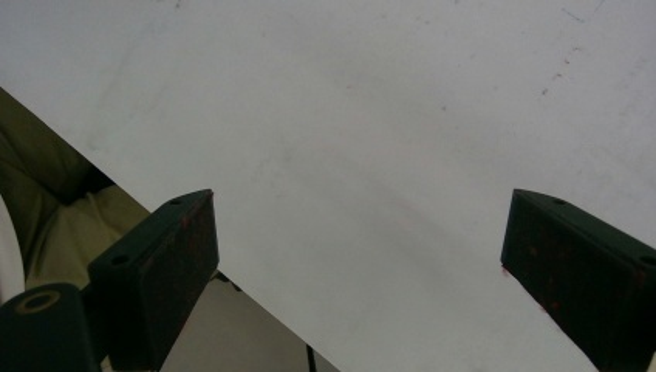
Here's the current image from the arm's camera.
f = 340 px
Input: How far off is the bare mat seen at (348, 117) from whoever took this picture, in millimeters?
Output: 232mm, roughly.
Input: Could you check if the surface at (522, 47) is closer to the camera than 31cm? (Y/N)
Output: Y
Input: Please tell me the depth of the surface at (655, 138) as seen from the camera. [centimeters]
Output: 21.0cm or so.
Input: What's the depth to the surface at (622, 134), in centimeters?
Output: About 21.2cm.
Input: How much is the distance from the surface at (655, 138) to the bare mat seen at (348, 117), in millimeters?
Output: My estimate is 193mm.
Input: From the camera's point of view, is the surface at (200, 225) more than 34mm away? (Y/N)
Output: Y
